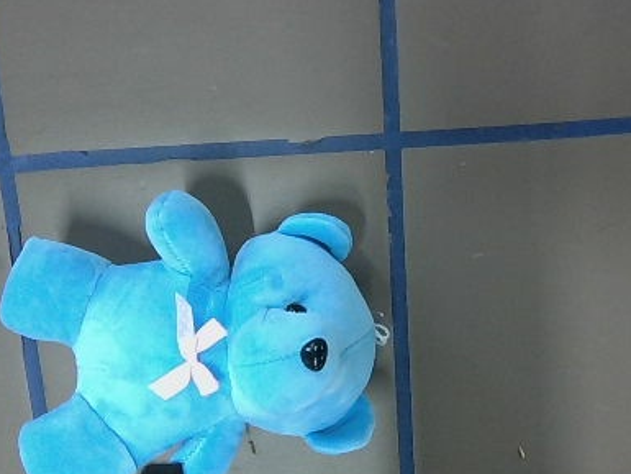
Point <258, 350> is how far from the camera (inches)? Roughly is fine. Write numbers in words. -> Sixteen inches.
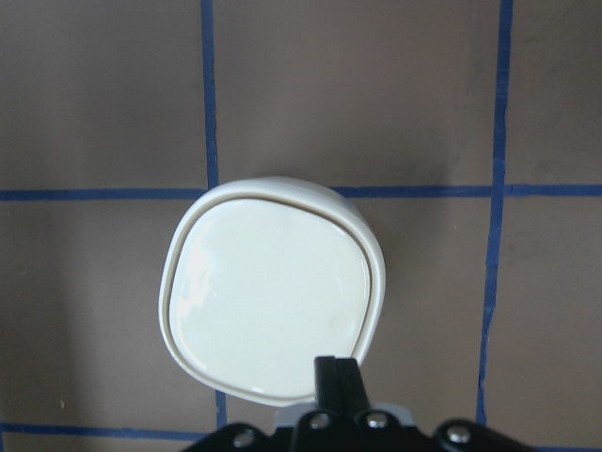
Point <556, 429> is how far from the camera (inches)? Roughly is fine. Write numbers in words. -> Sixteen inches.
